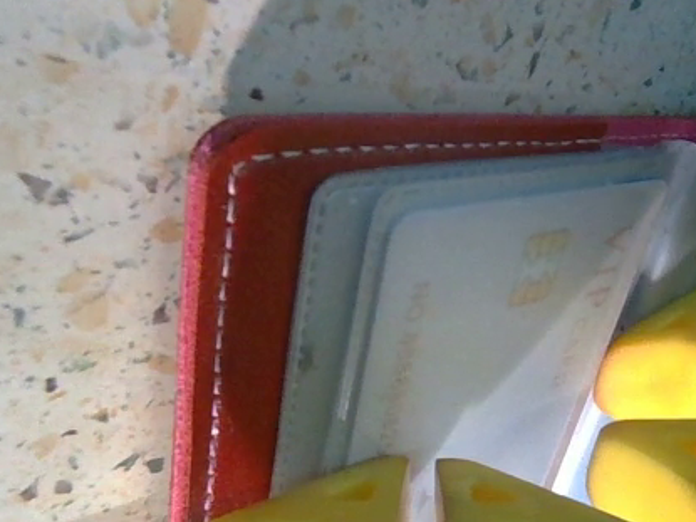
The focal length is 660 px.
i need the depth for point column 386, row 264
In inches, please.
Around 3.1 in.
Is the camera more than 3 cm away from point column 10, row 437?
Yes
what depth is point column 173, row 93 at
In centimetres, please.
It's about 5.9 cm away.
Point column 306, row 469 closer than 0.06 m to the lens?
No
